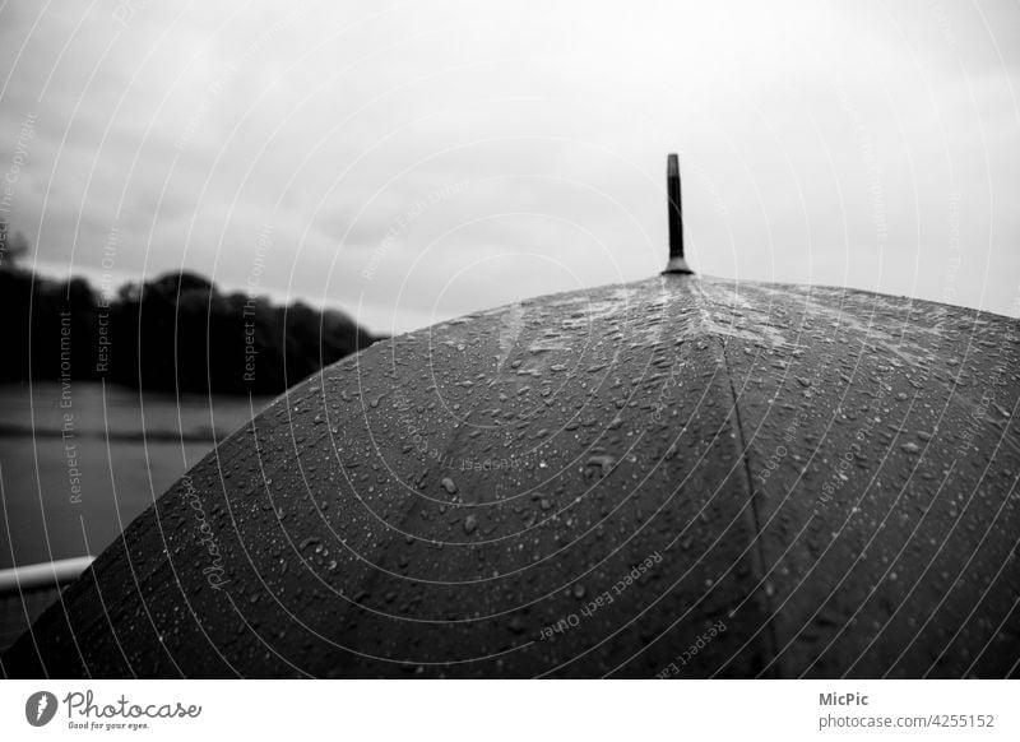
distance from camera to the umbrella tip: 39.5 cm
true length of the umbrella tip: 6.3 cm
